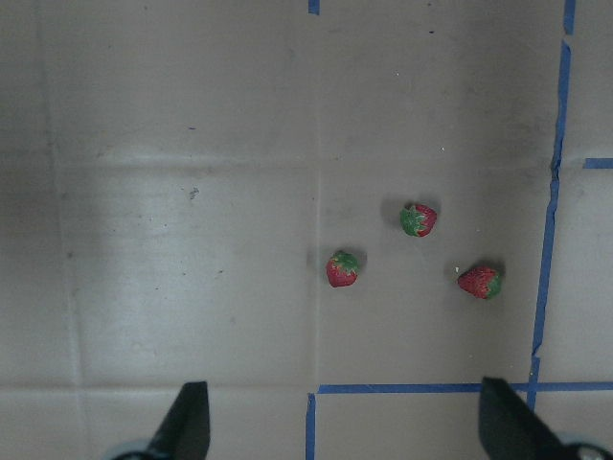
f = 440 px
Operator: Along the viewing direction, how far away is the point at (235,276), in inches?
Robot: 17.7 in.
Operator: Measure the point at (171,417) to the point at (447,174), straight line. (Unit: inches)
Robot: 14.7 in.
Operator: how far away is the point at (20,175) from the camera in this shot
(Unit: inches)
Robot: 16.7 in.
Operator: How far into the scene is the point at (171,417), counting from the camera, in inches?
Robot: 4.7 in.
